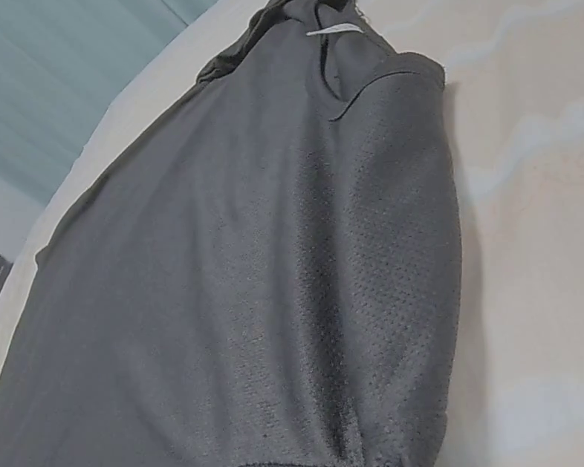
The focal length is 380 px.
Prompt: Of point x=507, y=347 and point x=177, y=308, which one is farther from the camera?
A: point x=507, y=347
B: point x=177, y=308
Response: B

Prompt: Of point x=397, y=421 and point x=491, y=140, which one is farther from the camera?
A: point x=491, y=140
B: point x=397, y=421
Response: A

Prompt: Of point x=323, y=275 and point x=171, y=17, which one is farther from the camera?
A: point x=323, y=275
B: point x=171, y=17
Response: B

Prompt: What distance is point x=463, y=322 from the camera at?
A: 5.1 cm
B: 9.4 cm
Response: B

